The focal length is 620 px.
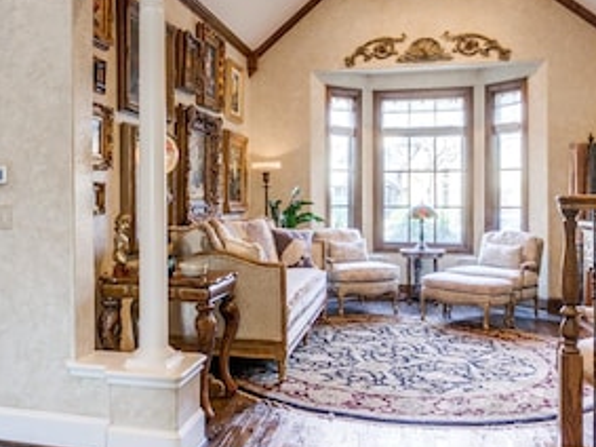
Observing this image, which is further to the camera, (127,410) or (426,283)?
(426,283)

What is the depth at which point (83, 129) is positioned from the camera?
298cm

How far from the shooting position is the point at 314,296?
552 centimetres

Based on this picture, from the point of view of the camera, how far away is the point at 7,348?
9.96ft

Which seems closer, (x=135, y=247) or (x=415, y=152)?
(x=135, y=247)

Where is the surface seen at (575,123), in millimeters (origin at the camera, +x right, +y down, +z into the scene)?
(2948, -1091, 6890)

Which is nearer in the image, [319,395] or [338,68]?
[319,395]

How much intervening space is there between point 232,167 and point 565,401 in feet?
15.2

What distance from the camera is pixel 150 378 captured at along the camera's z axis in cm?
286

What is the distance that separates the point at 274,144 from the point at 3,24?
15.4 ft

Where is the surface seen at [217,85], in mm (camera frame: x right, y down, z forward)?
(-812, -1386, 6113)

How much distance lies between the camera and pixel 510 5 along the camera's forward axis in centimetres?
689

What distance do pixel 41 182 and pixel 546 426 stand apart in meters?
2.97

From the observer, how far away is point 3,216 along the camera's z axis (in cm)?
298

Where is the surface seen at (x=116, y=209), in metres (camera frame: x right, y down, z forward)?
(-1.27, -0.10, 4.25)

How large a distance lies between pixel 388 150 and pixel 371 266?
1.93m

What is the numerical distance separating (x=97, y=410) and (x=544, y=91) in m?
5.84

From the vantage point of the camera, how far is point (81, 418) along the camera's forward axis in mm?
3003

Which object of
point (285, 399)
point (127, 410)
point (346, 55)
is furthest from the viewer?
point (346, 55)

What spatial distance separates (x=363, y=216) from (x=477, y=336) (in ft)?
8.38

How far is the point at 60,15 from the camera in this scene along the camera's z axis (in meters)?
2.88

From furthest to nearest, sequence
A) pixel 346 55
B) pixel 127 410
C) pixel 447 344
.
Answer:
pixel 346 55, pixel 447 344, pixel 127 410

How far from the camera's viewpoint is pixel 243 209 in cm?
710
